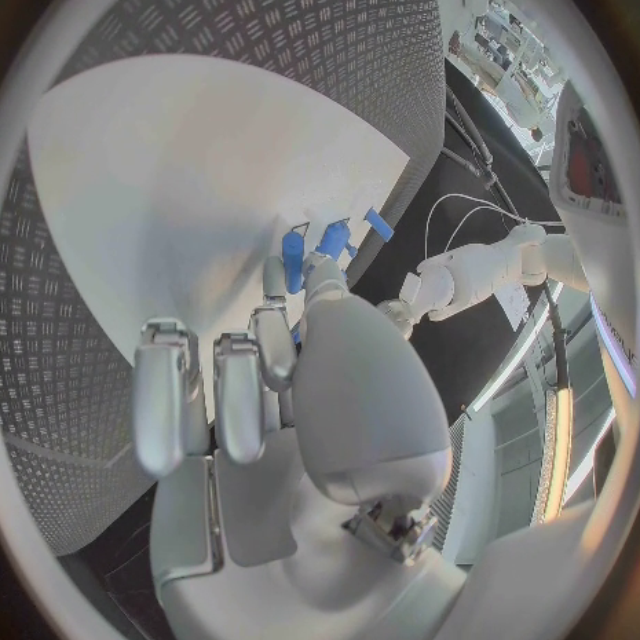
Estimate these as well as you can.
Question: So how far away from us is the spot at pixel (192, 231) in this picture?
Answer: Somewhere near 7.0 cm.

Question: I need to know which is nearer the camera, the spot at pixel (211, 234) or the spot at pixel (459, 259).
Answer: The nearer one is the spot at pixel (211, 234).

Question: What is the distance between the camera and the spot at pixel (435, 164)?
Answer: It's roughly 55.0 cm from the lens.

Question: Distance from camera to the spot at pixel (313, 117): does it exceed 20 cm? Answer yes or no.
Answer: No.

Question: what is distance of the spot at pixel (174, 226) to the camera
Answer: Its depth is about 6.0 cm.

